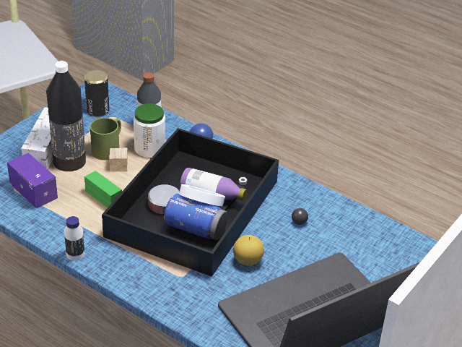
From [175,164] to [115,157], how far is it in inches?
6.58

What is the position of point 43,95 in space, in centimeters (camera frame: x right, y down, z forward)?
(-80.7, -33.4, 412.4)

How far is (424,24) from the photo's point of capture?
4.725 m

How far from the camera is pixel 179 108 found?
13.425ft

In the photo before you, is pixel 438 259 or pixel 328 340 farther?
pixel 328 340

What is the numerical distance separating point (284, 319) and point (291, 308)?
0.041m

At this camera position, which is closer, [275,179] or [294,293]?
[294,293]

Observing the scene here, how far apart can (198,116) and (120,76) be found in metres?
0.453

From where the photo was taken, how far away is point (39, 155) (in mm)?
2533

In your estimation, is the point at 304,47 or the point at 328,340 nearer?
the point at 328,340

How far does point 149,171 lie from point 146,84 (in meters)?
0.258

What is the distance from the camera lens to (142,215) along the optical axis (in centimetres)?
243.7

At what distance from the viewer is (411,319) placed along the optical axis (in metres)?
1.766

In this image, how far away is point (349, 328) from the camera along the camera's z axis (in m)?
2.076

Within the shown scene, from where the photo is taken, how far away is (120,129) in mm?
2660

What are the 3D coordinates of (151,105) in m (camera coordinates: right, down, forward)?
(-0.216, -0.183, 2.592)

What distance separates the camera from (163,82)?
4.241 metres

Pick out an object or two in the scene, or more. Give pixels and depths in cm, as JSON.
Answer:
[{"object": "can", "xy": [160, 197], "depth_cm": 244.0}]
